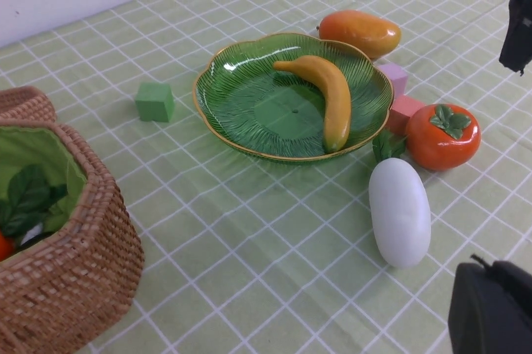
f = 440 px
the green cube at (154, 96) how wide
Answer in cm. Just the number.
4.8

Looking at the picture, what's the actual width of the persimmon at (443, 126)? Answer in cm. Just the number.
8.1

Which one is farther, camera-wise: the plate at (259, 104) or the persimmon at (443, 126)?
plate

